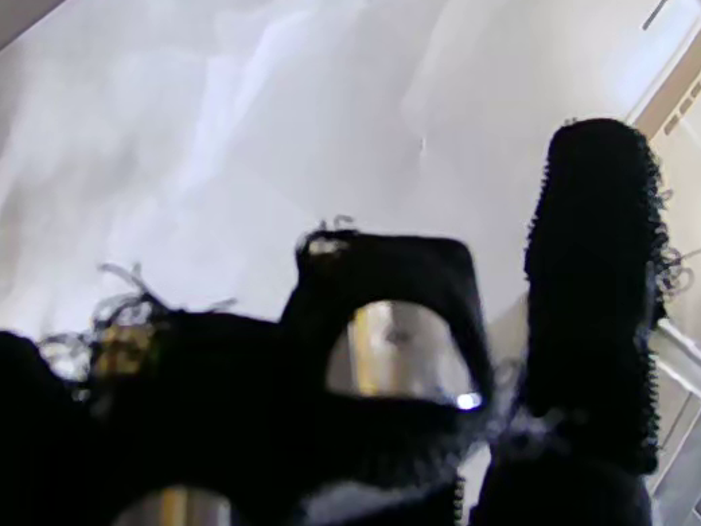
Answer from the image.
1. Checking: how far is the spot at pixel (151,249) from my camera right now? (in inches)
18.4
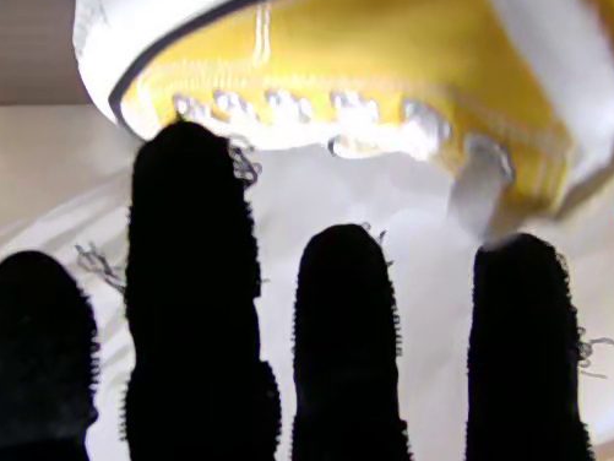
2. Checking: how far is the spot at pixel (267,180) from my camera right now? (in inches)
22.0
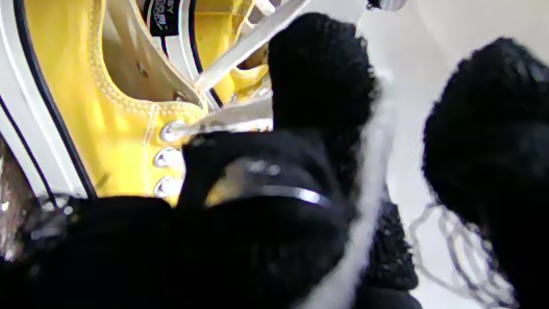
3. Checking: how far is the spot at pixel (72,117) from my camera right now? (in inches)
8.2
